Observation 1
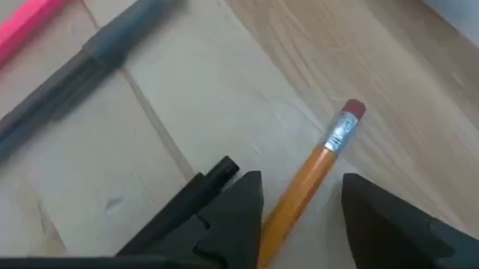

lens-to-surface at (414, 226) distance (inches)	2.7
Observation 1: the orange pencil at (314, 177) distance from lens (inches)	4.2
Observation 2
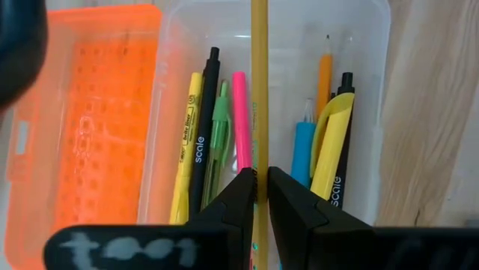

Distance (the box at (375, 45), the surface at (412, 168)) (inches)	3.2
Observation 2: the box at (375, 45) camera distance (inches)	6.1
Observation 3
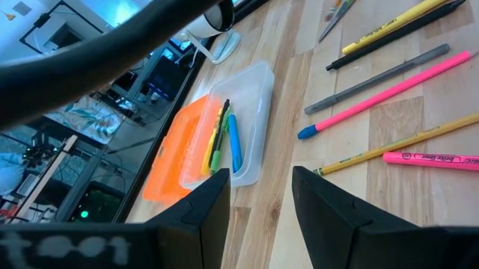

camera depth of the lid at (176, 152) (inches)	20.0
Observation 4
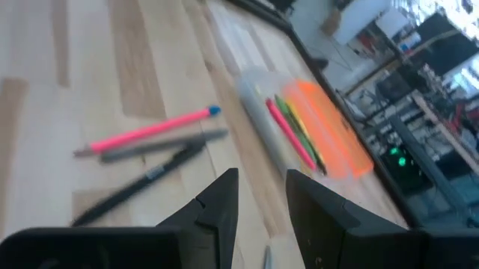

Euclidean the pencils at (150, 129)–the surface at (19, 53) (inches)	4.9
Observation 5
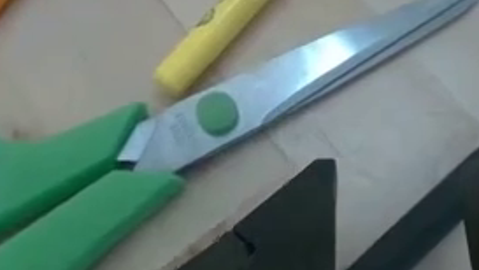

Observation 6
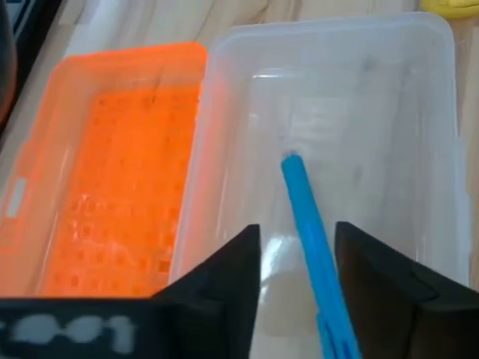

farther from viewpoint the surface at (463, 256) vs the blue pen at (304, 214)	blue pen at (304, 214)
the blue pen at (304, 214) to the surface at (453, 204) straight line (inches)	2.9
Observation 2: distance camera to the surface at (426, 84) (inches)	5.7
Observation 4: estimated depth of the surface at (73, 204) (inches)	6.7
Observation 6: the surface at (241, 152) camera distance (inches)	8.1
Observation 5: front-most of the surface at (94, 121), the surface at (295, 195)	surface at (295, 195)
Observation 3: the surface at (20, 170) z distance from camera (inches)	110.3
